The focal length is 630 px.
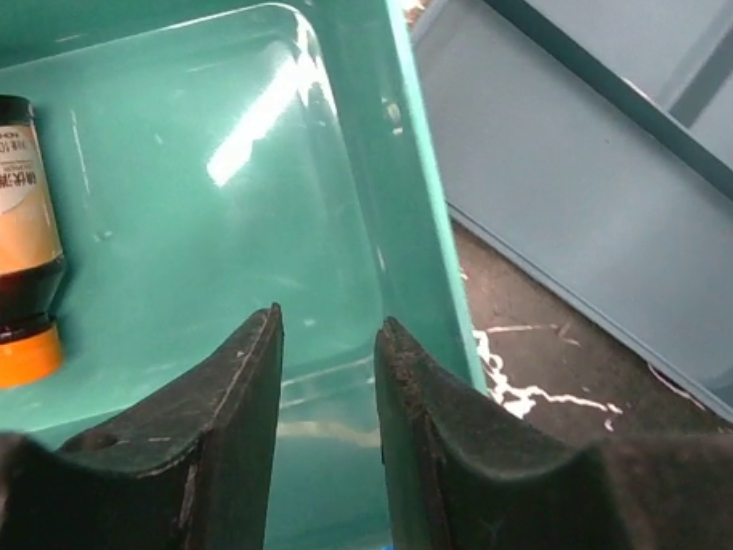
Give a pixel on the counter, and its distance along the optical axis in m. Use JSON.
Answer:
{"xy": [536, 355], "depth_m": 0.276}

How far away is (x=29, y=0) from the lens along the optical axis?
0.562 ft

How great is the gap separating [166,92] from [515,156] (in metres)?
0.14

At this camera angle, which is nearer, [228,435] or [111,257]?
[228,435]

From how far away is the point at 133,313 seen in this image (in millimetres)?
248

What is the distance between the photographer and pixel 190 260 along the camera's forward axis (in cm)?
24.7

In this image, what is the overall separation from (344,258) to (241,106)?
0.07m

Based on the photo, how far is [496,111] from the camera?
9.89 inches

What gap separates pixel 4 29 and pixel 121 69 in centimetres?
4.7

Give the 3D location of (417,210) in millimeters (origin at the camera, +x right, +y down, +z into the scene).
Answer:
(12, -15, 148)

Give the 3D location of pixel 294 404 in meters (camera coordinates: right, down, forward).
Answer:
(-0.030, 0.054, 0.265)

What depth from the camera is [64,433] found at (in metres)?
0.25

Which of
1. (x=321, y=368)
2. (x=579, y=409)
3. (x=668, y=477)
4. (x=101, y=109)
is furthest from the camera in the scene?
(x=579, y=409)

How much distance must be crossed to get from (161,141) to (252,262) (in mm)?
59

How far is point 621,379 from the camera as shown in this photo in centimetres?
28.3

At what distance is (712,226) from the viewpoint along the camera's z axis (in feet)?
0.89

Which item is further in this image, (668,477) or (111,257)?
(111,257)

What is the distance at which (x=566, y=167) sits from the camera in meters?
0.26
